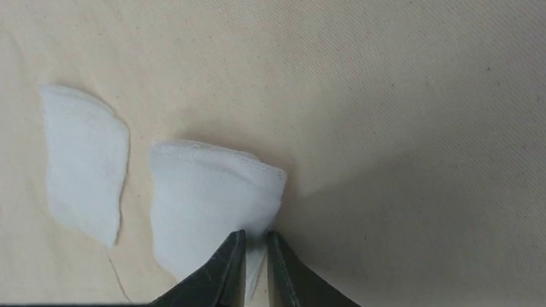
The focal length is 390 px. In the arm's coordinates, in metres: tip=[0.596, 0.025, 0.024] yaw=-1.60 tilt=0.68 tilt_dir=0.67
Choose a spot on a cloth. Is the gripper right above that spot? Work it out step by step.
Cloth: at (87, 140)
Spot straight below the gripper: (258, 238)
Offset right in the picture ~ -0.089 m
Offset up in the picture ~ 0.029 m
Picture right, in the arm's axes = (cos(yaw), sin(yaw)) = (cos(-1.60), sin(-1.60)) = (-0.029, -1.000)
Picture up, in the arm's axes = (-sin(yaw), cos(yaw)) = (1.000, -0.029)
Move = offset right * picture right + offset up * picture up = -0.089 * (-0.029, -1.000) + 0.029 * (1.000, -0.029) = (0.032, 0.088) m
New position = tip + move = (0.596, 0.025) + (0.032, 0.088) = (0.628, 0.113) m
Length of the move = sqrt(0.032**2 + 0.088**2) = 0.094 m
Lined up (within 0.02 m)? 0.094 >= 0.02, so no
